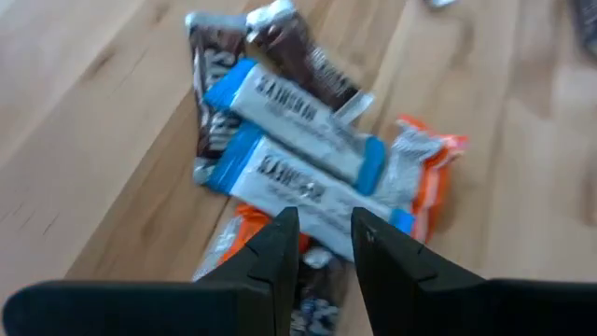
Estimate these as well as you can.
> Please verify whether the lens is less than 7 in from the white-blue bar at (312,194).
Yes
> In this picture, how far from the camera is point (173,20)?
15.9 cm
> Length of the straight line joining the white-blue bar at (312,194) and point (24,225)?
11.7 cm
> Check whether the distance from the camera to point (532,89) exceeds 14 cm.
Yes
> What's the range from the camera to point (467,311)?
4.5 cm
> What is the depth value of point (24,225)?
11.9 cm
